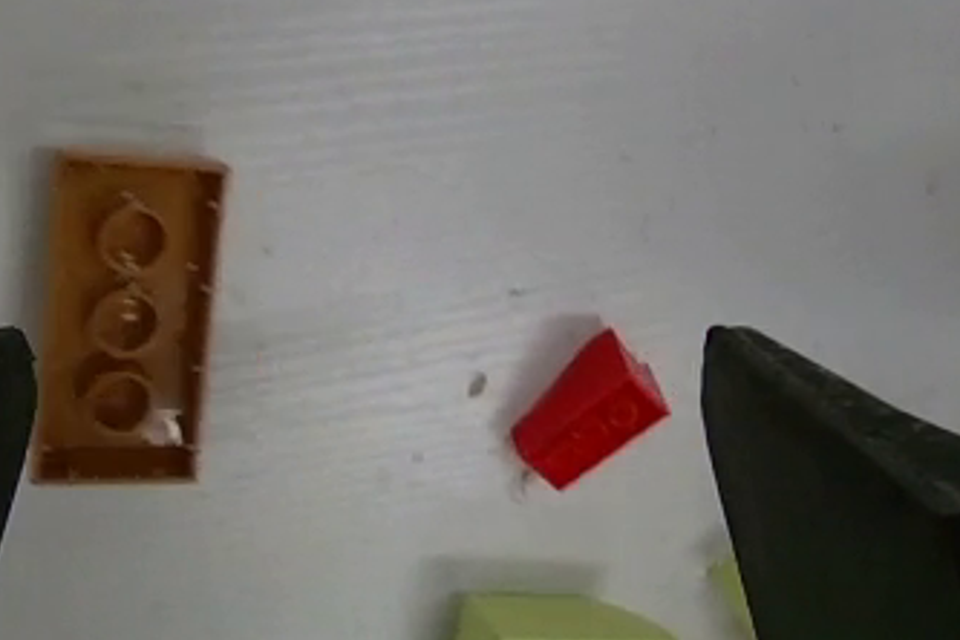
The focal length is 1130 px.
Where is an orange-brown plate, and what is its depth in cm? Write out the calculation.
Location: (128, 315)
Edges: (111, 480), (139, 155)
Size in pixels = sqrt((139 - 111)**2 + (480 - 155)**2) = 326 px
Real size ~ 6.3 cm
Distance from the camera = focal length * real size / size in pixels = 1130 * 6.3 / 326 = 21.8 cm
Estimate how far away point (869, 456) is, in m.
0.097
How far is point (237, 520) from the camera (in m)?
0.240
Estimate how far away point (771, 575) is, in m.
0.123
